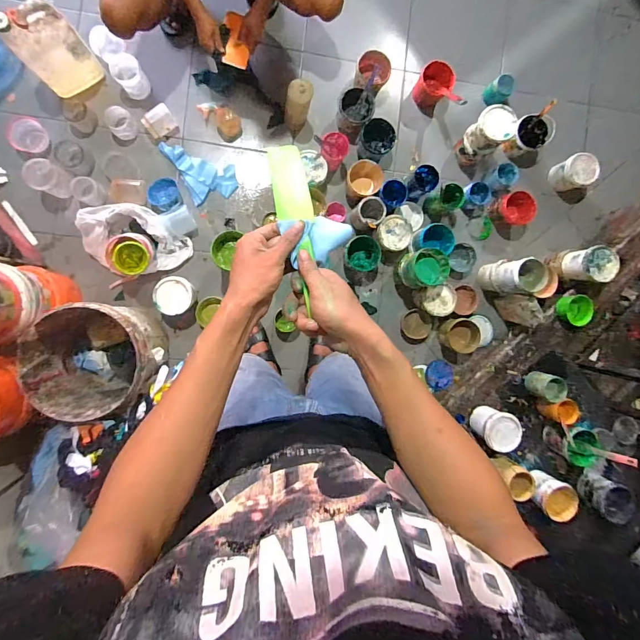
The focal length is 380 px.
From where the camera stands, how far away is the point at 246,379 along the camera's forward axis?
74.4cm

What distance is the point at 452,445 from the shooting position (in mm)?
425

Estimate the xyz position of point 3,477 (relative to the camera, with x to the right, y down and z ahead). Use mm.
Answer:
(-890, 436, 1106)

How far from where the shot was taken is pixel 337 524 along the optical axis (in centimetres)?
26.4

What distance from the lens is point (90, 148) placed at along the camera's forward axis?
1267 millimetres

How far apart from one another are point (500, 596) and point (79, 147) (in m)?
1.570

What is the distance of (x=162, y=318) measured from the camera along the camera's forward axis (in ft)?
4.517

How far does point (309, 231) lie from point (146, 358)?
77.6 centimetres

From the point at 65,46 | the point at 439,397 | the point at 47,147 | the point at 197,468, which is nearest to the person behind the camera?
the point at 197,468

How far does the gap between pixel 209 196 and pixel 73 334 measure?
0.644m

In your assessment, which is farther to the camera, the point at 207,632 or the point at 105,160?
the point at 105,160

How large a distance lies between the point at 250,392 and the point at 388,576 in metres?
0.483

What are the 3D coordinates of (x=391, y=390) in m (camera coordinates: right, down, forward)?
(0.080, 0.077, 0.439)

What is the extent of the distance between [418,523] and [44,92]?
1710mm

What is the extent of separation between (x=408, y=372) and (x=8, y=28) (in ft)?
4.575

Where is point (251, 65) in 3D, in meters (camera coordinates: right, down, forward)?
(-0.239, -0.886, 1.242)

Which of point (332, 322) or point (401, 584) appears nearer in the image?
point (401, 584)

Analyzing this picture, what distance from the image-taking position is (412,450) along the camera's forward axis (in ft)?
1.430

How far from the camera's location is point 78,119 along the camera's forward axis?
1228mm

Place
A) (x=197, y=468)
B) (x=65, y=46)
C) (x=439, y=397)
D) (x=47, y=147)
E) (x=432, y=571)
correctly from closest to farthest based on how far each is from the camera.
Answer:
(x=432, y=571) < (x=197, y=468) < (x=65, y=46) < (x=47, y=147) < (x=439, y=397)

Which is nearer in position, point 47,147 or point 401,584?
point 401,584

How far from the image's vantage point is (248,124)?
4.394ft

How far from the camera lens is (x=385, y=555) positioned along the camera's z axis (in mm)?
226
